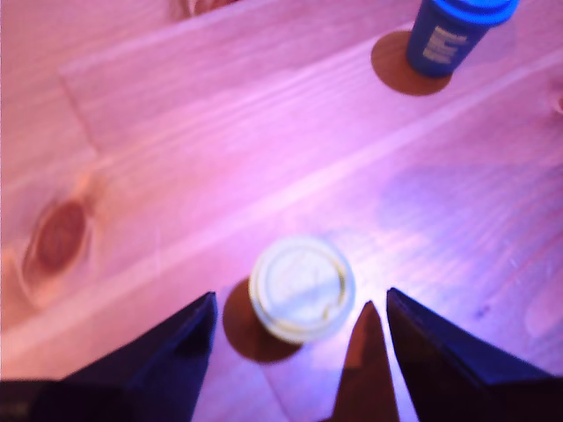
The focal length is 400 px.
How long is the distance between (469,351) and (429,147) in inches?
4.04

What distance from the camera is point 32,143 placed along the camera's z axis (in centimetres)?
15.4

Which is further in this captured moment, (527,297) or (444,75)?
(444,75)

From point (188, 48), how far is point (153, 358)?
0.138m

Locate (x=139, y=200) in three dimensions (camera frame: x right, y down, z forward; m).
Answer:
(-0.054, -0.005, 0.149)

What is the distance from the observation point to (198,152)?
0.519 feet

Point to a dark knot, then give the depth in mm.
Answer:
(57, 237), 142 mm

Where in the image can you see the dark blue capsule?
[457,32]

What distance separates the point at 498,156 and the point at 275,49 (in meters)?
0.107

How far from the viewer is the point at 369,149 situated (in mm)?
165

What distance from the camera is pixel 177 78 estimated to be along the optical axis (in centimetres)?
17.0

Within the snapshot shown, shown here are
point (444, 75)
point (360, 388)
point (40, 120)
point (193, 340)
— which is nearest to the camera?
point (193, 340)

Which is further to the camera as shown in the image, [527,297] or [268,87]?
[268,87]

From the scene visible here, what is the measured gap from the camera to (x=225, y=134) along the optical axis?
0.162 m

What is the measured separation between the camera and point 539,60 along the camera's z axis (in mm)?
190

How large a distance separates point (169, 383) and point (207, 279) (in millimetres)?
52

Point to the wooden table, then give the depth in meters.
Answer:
(175, 159), 0.156 meters

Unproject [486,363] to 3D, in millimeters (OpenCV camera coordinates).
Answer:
(41, 30, 80)

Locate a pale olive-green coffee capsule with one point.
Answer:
(301, 287)

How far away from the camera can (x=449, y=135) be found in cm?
17.1

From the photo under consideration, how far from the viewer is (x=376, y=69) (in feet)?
0.591
